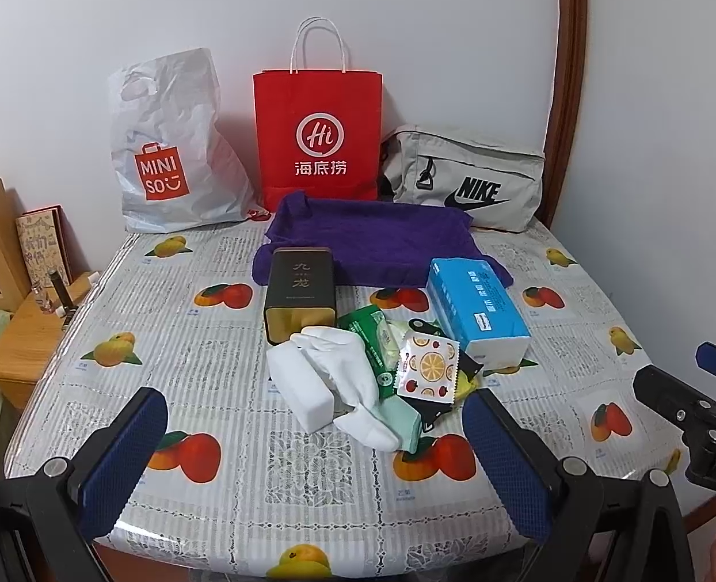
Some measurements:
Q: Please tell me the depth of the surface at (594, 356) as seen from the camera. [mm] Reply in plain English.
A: The surface at (594, 356) has a depth from the camera of 425 mm.
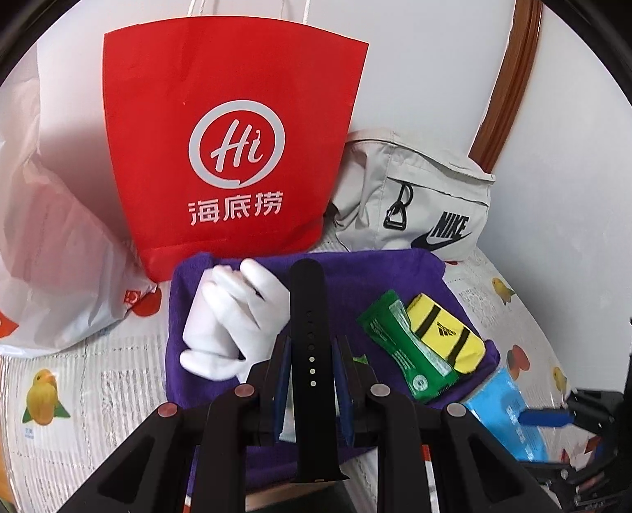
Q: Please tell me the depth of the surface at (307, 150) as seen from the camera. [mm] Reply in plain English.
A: The surface at (307, 150) has a depth from the camera of 229 mm.
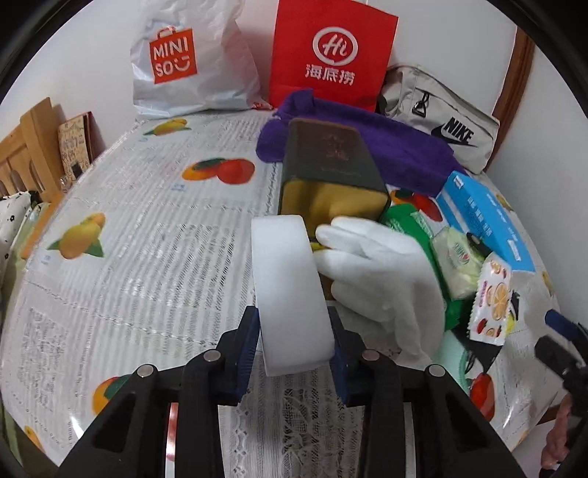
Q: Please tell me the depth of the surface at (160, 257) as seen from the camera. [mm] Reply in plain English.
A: The surface at (160, 257) has a depth from the camera of 158 mm.
